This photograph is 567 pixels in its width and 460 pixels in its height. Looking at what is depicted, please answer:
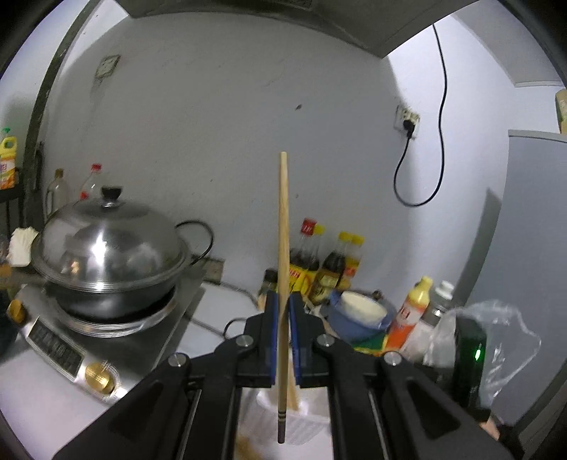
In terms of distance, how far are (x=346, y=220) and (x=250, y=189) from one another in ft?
0.937

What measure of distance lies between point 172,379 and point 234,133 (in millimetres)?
568

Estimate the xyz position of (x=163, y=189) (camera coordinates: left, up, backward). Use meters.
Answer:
(0.328, 0.145, -0.536)

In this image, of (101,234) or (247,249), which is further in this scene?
(247,249)

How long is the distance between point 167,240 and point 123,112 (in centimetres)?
49.4

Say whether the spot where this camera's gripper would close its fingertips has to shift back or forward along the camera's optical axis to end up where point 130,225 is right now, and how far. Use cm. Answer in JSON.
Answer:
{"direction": "forward", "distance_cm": 14.6}

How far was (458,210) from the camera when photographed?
0.625 metres

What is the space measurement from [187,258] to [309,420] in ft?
1.049

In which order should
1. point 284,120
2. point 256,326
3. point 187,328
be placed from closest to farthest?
point 256,326, point 187,328, point 284,120

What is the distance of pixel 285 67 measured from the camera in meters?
0.460

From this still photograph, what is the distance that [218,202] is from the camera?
564 millimetres

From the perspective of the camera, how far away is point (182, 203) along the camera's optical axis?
21.79 inches

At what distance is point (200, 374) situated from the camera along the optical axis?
0.064 m

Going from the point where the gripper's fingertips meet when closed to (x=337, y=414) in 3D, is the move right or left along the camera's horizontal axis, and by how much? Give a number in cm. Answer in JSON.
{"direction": "right", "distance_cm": 1.6}

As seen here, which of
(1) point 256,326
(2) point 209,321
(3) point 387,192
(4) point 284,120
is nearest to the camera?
(1) point 256,326

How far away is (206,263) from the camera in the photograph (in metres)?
0.600

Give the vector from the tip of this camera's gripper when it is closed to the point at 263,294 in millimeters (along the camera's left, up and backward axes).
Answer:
(45, -105, -430)

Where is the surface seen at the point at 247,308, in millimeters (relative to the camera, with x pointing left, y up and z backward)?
(88, -177, -554)

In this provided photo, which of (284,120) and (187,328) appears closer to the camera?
(187,328)

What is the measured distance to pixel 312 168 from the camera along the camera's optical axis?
557 mm

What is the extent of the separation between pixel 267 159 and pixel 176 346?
0.489 meters

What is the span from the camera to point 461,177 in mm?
588

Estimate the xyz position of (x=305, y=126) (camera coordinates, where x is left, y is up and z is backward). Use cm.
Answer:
(-6.7, 30.8, -52.1)

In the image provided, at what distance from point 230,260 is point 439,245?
2.446 feet

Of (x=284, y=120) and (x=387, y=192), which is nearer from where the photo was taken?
(x=284, y=120)

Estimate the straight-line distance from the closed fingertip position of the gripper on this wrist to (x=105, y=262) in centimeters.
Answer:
25.1

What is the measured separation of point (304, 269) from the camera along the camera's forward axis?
0.501 meters
